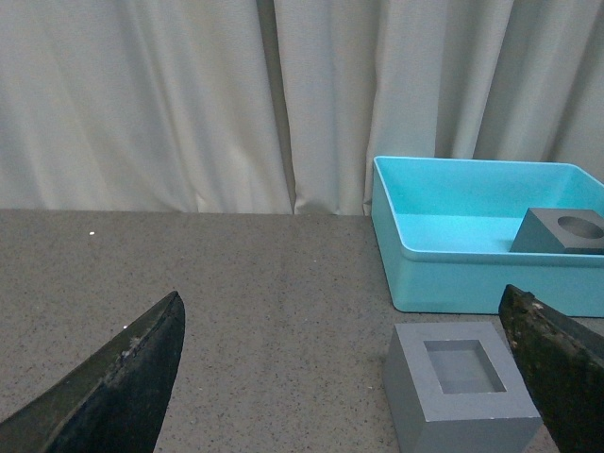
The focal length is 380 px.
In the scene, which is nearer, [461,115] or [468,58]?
[468,58]

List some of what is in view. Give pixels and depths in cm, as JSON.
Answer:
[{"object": "square-recess cube", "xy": [462, 388], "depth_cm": 30.6}, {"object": "box", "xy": [473, 226], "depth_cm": 62.2}]

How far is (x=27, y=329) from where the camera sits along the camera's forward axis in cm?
42.5

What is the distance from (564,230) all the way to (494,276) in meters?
0.144

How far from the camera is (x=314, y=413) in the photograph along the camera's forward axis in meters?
0.351

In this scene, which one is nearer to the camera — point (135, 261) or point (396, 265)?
point (396, 265)

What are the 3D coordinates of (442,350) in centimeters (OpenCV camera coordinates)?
(12.4, 10.4, 32.9)

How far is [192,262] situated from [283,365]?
21.6 cm

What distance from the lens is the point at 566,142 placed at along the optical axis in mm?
619

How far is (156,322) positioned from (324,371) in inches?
13.22

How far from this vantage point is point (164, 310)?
8.6 centimetres

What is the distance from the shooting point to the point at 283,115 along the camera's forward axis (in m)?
0.551

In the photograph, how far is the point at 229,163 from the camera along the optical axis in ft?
1.989

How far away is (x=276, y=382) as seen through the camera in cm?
37.8

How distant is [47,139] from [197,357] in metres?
0.428

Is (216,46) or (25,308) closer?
(25,308)

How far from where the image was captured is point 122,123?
54.6cm

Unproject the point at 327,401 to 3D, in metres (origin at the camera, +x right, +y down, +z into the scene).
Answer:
(0.026, 0.163, 0.361)
